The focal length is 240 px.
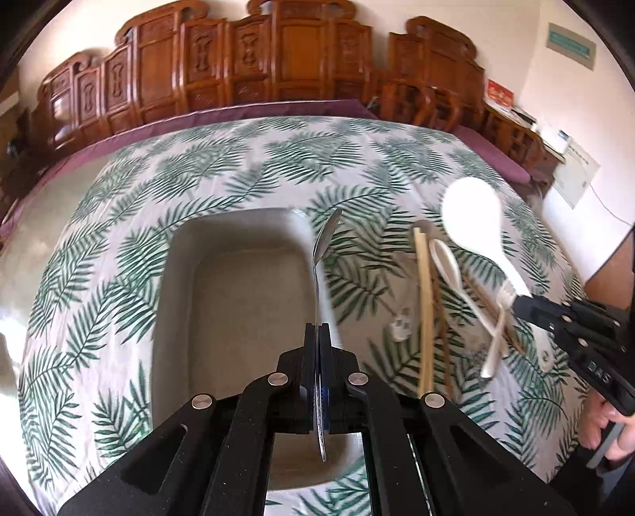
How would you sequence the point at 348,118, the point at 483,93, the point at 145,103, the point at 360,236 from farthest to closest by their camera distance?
the point at 483,93 → the point at 145,103 → the point at 348,118 → the point at 360,236

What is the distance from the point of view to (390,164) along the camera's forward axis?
390mm

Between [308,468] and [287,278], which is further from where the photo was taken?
[287,278]

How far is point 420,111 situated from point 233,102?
0.830m

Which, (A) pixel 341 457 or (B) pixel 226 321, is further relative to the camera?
(B) pixel 226 321

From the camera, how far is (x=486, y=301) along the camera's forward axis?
0.233 meters

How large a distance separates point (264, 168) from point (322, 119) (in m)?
0.269

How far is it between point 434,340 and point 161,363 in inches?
8.84

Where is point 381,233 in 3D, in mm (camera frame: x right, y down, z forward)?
(76, -43, 279)

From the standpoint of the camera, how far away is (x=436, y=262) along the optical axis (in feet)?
0.789

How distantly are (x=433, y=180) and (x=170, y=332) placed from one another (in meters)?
0.439

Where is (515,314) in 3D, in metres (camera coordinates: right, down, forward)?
(0.156, 0.034, 0.143)

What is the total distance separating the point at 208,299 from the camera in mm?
208

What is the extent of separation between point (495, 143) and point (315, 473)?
64.68 inches

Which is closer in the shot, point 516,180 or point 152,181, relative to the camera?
point 152,181

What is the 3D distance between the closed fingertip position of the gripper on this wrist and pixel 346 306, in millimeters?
92

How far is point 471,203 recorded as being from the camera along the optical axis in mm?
144

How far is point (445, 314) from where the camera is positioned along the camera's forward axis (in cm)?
22.0

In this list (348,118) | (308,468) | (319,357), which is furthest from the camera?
(348,118)

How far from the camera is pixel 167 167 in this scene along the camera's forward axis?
34.5 centimetres

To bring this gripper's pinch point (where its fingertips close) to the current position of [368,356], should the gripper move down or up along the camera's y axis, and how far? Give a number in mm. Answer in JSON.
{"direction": "down", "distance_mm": 37}

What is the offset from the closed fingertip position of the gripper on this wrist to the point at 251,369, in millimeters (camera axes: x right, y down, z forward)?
(-52, 43, 45)

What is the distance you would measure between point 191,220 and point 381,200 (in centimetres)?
24.2

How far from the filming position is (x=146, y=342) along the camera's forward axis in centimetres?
17.5

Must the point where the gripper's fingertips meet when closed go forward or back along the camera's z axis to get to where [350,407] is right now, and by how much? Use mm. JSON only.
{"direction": "back", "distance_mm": 61}

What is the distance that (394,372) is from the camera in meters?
0.184

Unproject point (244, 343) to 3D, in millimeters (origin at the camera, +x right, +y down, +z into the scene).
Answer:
(-60, 60, 188)
